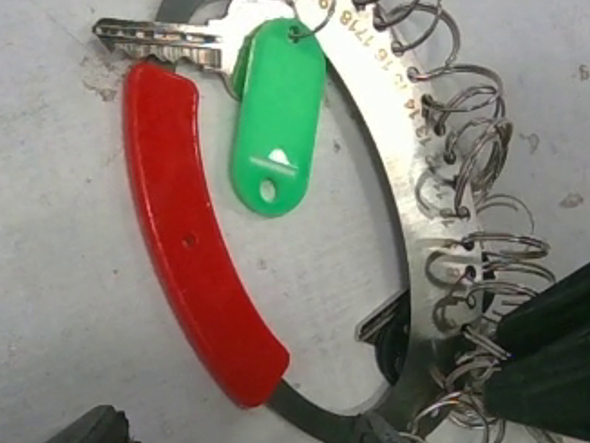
Based on the photo, the length of the green key @ (x=283, y=67) is estimated at 4.9 centimetres.
